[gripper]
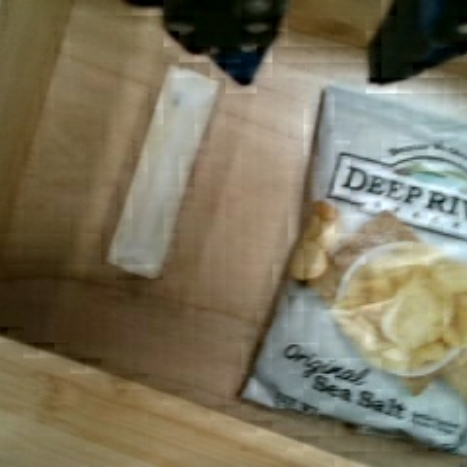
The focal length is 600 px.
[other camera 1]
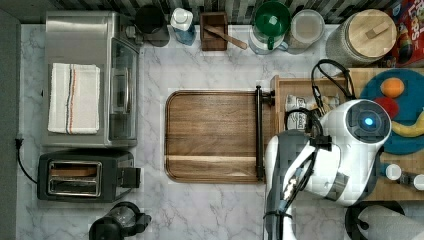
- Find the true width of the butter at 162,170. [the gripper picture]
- 3.0 centimetres.
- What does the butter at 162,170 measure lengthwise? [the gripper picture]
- 11.7 centimetres.
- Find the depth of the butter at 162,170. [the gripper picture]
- 33.5 centimetres.
